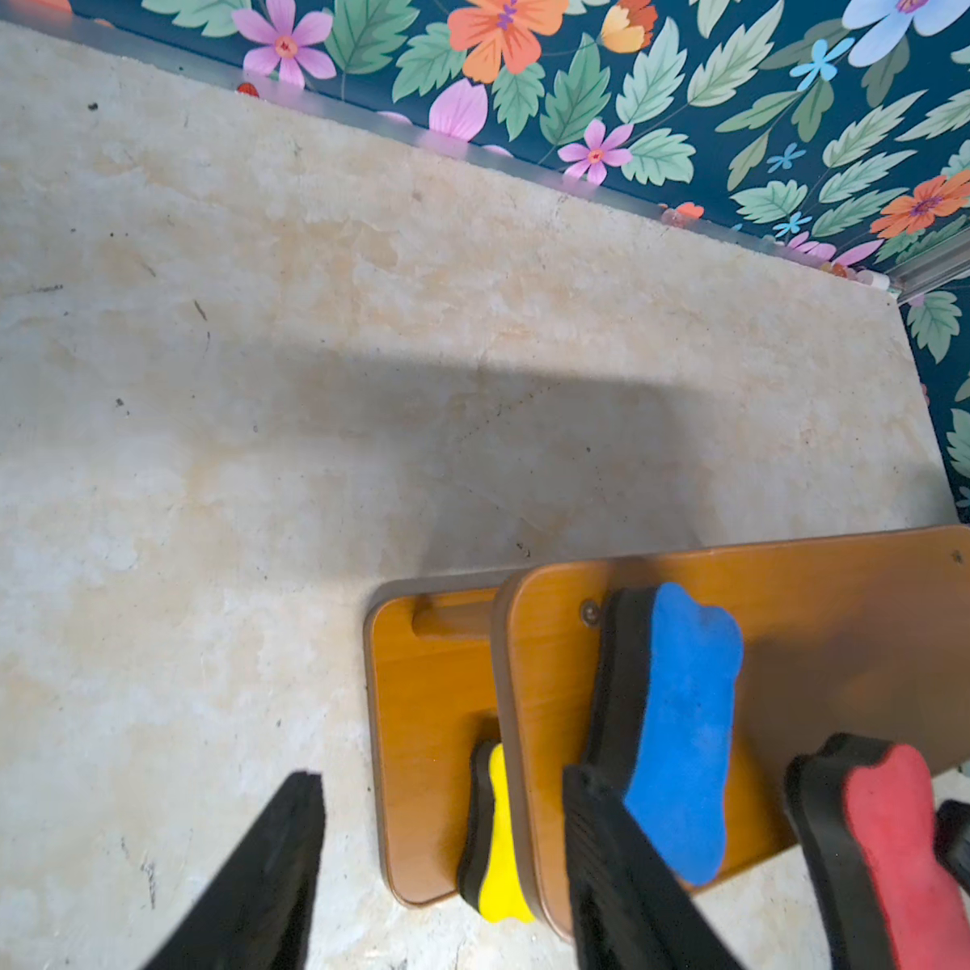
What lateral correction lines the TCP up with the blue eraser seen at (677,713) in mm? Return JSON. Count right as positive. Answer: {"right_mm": 62}
